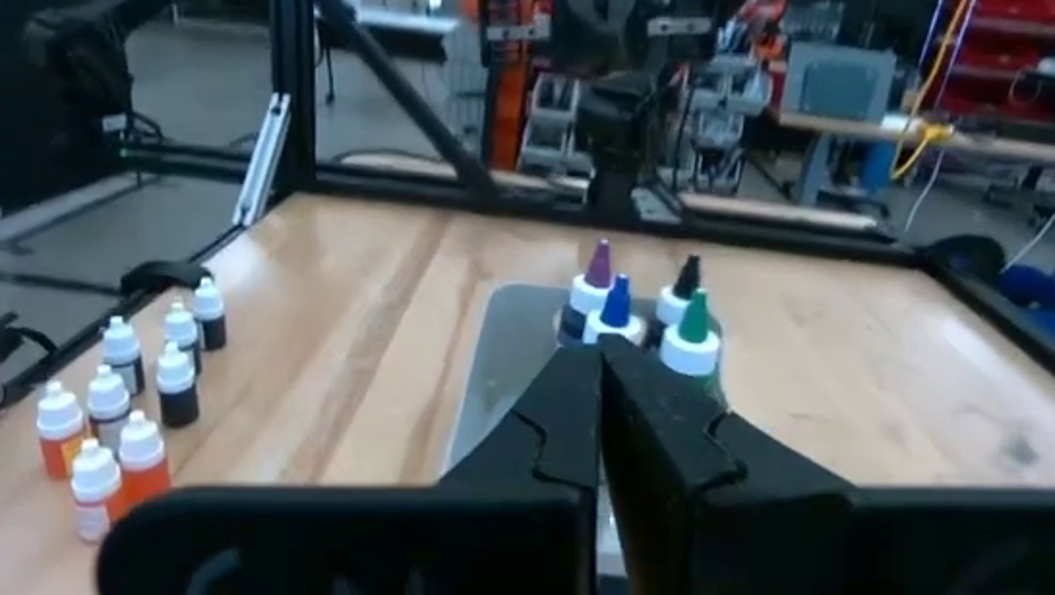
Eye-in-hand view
In pixel coordinates with the origin at the top-left and y increasing downward, which has the larger y value: the small white cap at [180, 324] or the orange bottle at [60, 417]?

the orange bottle

Viewed upside down, would the orange bottle at [60, 417] look lower in the photo than the small white cap at [180, 324]?

no

